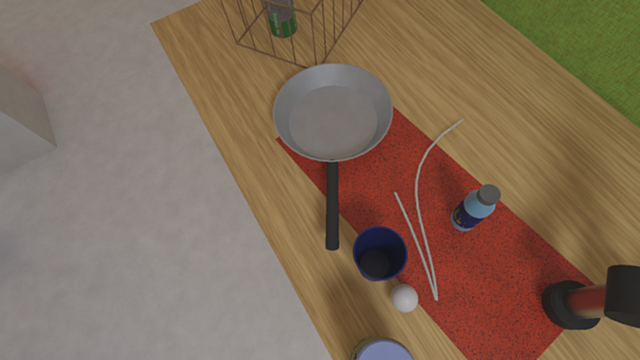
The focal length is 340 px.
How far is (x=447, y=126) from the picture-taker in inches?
27.22

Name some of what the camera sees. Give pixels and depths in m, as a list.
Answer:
- cup (380, 253): 0.586 m
- ball (404, 298): 0.518 m
- bottle (475, 207): 0.515 m

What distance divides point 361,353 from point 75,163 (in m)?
1.652

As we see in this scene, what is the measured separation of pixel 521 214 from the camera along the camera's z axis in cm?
60.6

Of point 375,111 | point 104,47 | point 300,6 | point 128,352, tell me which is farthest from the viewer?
point 104,47

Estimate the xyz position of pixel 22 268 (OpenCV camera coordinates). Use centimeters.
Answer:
(-119.1, 35.6, 134.3)

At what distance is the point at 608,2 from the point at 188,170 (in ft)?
4.702

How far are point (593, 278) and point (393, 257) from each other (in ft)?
1.090

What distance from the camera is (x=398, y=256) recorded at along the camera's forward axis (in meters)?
0.526

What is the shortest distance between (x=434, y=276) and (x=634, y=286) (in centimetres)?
24.8

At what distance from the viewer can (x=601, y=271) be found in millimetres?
558

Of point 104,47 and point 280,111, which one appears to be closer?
point 280,111

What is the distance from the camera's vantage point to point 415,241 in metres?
0.592

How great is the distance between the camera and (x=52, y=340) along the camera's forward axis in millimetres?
1224

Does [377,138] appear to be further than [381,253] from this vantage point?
Yes

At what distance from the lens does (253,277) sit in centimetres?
127.2

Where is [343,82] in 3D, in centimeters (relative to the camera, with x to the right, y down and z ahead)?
(5.3, -21.4, 73.8)

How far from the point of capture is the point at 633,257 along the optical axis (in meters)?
0.564
